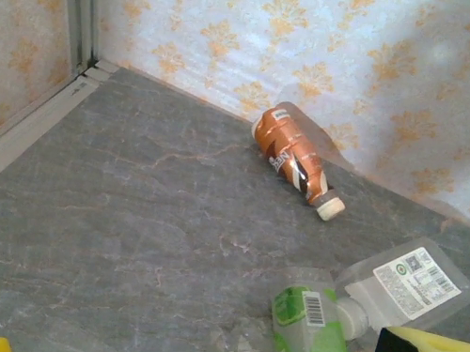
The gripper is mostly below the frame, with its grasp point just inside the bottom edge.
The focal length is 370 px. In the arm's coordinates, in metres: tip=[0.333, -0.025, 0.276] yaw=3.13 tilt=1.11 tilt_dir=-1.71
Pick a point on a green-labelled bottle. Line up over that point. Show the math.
Green-labelled bottle: at (310, 337)
Spot straight below the gripper: below the image
Offset right in the image ~ 0.155 m
Offset up in the image ~ 0.078 m
Image right, in the arm's axes = (cos(yaw), sin(yaw)) = (cos(3.13), sin(3.13)) = (-1.000, 0.012)
Image up, in the arm's axes = (-sin(yaw), cos(yaw)) = (-0.012, -1.000)
Move = offset right * image right + offset up * image up = 0.155 * (-1.000, 0.012) + 0.078 * (-0.012, -1.000) = (-0.156, -0.076) m
Goal = tip + move = (0.333, -0.025) + (-0.156, -0.076) = (0.177, -0.101) m
Distance to move = sqrt((-0.156)**2 + (-0.076)**2) = 0.174 m
Lined up to begin with (within 0.02 m)? 0.174 >= 0.02, so no
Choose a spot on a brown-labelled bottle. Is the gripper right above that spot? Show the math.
Brown-labelled bottle: at (294, 159)
Spot straight below the gripper: below the image
Offset right in the image ~ 0.188 m
Offset up in the image ~ 0.313 m
Image right, in the arm's axes = (cos(yaw), sin(yaw)) = (cos(3.13), sin(3.13)) = (-1.000, 0.012)
Image up, in the arm's axes = (-sin(yaw), cos(yaw)) = (-0.012, -1.000)
Move = offset right * image right + offset up * image up = 0.188 * (-1.000, 0.012) + 0.313 * (-0.012, -1.000) = (-0.192, -0.311) m
Goal = tip + move = (0.333, -0.025) + (-0.192, -0.311) = (0.141, -0.336) m
Distance to move = sqrt((-0.192)**2 + (-0.311)**2) = 0.365 m
Lined up (within 0.02 m)? 0.365 >= 0.02, so no
